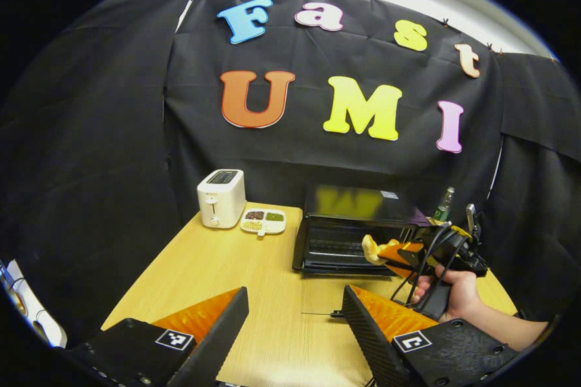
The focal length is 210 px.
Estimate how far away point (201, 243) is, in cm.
52.2
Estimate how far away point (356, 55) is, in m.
0.64
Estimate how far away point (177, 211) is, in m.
0.82
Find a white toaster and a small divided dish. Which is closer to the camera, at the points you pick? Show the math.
White toaster: pixel (222, 185), depth ~ 56.2 cm
Small divided dish: pixel (264, 221), depth ~ 64.3 cm
Compare the depths: 56.2 < 64.3
Answer: white toaster
